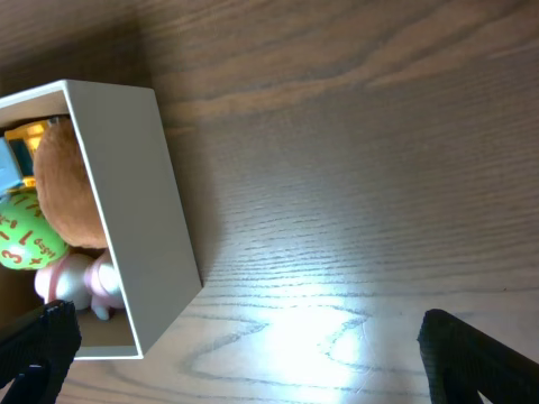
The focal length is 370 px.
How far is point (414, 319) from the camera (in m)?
0.291
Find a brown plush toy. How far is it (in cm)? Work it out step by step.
Position in the image: (65, 195)
Endpoints: (46, 130), (80, 246)
Span in pixels = √((80 − 46)² + (246 − 130)²) = 121 px
Physical span ≈ 8.7 cm
Depth = focal length × physical span ÷ span in pixels = 370 × 8.7 ÷ 121 = 26.6 cm
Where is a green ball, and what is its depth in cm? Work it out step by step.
Position in the image: (26, 245)
Endpoints: (1, 203), (41, 267)
Span in pixels = √((41 − 1)² + (267 − 203)²) = 75 px
Physical span ≈ 6.2 cm
Depth = focal length × physical span ÷ span in pixels = 370 × 6.2 ÷ 75 = 30.6 cm
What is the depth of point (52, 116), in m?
0.309
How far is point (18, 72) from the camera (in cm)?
34.5
